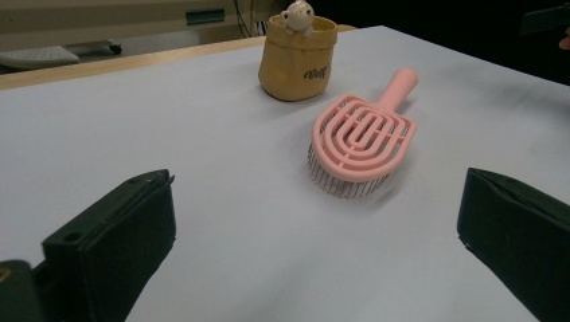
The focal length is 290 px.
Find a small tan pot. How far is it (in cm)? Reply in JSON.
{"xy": [293, 74], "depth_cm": 30.8}
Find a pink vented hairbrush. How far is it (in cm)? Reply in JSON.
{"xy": [363, 136], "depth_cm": 23.3}
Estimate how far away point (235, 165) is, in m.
0.235
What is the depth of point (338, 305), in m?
0.155
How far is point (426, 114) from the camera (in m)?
0.345
